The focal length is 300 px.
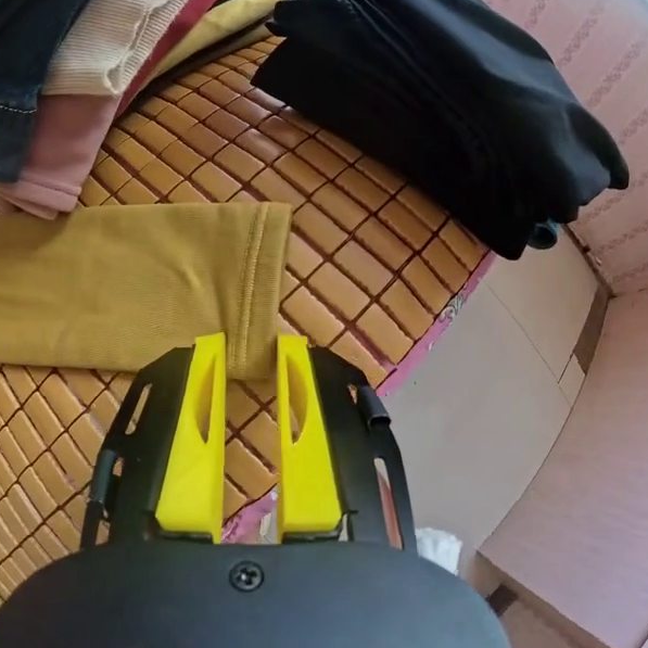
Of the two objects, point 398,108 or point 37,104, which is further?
point 398,108

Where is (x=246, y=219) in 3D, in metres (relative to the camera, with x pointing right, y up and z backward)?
(-0.053, 0.076, -0.208)

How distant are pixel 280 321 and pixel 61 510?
23.7 cm

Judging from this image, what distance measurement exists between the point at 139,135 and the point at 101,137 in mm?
60

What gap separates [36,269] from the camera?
0.579 ft

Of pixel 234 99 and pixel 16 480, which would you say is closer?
pixel 16 480

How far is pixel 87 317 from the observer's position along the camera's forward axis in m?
0.18

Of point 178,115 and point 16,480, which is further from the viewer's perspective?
point 178,115

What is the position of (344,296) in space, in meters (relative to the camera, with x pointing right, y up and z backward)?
(0.015, 0.019, -0.220)

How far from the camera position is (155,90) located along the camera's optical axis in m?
0.23

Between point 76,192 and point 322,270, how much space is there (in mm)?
202

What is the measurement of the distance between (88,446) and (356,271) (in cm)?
24.2

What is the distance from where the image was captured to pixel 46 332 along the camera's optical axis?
0.17 meters

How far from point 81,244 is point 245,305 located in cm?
15.4

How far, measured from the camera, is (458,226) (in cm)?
24.9

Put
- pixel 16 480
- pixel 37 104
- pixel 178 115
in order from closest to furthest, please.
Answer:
pixel 37 104, pixel 16 480, pixel 178 115

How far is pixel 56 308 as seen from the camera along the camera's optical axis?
0.581 ft

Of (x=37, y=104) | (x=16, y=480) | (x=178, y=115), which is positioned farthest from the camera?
(x=178, y=115)

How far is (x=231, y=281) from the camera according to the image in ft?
0.66

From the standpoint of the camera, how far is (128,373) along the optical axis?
0.18 m

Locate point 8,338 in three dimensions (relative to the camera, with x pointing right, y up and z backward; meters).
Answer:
(-0.261, -0.009, -0.162)

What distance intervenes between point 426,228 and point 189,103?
24.7cm

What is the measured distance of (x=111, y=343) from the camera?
7.11 inches
